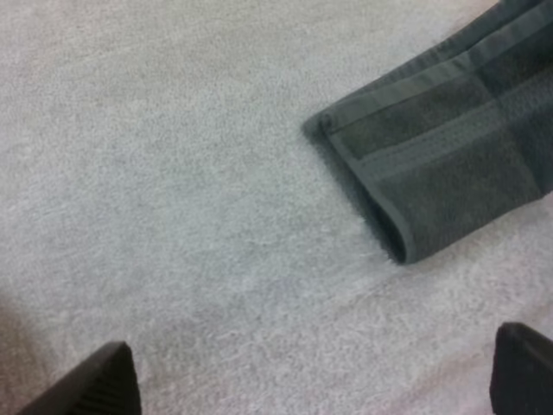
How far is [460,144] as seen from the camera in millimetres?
426

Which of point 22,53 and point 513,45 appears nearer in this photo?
point 22,53

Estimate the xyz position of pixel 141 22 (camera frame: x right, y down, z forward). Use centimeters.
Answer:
(-10.7, -14.2, 38.8)

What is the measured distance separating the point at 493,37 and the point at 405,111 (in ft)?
0.361

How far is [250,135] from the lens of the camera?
385mm

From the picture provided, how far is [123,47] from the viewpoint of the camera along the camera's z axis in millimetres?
378

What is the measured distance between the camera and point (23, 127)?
1.117 feet

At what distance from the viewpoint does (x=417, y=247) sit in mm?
393

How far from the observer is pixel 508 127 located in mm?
443

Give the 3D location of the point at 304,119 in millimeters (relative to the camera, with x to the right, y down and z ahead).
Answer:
(13, -74, 402)

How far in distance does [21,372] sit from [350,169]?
0.832ft

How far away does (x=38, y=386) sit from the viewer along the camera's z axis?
0.295 metres

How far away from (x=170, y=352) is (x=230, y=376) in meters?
0.039

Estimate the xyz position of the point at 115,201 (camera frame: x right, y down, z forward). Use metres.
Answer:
(-0.111, -0.010, 0.342)

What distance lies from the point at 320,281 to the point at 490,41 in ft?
0.869

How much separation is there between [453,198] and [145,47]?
25.6cm

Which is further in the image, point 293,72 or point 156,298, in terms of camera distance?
point 293,72

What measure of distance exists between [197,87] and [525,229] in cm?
28.2

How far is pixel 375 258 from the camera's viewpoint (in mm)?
381

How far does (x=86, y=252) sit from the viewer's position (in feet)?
1.071

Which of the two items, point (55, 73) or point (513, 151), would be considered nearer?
point (55, 73)
